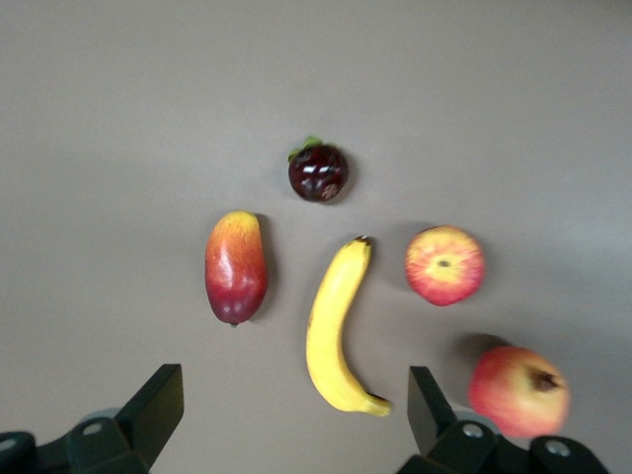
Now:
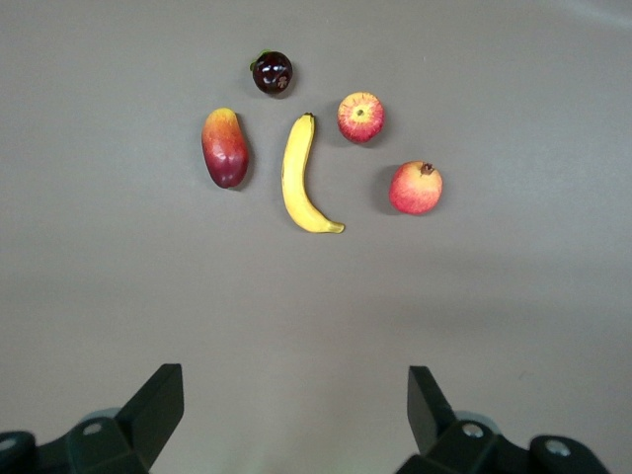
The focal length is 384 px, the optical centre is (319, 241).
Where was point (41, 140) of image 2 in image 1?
[27, 206]
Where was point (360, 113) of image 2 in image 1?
[444, 264]
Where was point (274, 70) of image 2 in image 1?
[319, 172]
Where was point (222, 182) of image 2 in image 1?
[224, 314]
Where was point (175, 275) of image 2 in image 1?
hidden
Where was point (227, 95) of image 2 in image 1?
[254, 188]
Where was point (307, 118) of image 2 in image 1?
[360, 246]
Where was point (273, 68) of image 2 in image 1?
[318, 169]
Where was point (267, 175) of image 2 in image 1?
[291, 307]
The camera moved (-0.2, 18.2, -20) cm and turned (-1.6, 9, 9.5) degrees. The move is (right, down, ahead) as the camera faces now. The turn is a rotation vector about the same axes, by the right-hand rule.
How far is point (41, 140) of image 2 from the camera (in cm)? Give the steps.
In image 1: (27, 206)
Lens distortion: small
Corrected for the turn = (27, 206) rotated by (1.6, -9, -9.5) degrees = (-86, 251)
Disparity in x = -86 - 41 = -127 px
Pixels from centre = -86 - 319 = -405 px
Depth = (focal length * move right - pixels from centre * move ahead) / disparity = (384 * (-0.2) - (-405) * (-20)) / (-127) = (-76.8 - 8100) / (-127) = -8176.8 / (-127) = 64.4 cm
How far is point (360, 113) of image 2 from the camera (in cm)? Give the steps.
In image 1: (444, 264)
Lens distortion: small
Corrected for the turn = (444, 264) rotated by (1.6, -9, -9.5) degrees = (381, 237)
Disparity in y = 237 - 113 = 124 px
Pixels from centre = 237 - 241 = -4 px
Depth = (focal length * move down - pixels from centre * move ahead) / disparity = (384 * 18.2 - (-4) * (-20)) / 124 = (6988.8 - 80) / 124 = 6908.8 / 124 = 55.7 cm
